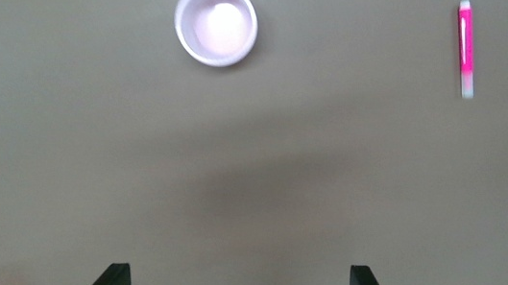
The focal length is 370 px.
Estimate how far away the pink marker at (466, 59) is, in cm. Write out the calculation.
Physical size ≈ 13.8 cm
Edges: (465, 0), (467, 98)
Size in the image = √((467 - 465)² + (98 - 0)²) = 98 px
Distance from the camera = focal length × physical size / size in the image = 370 × 13.8 / 98 = 52.1 cm
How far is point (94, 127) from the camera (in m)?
0.531
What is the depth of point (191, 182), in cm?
55.8
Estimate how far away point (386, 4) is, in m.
0.505
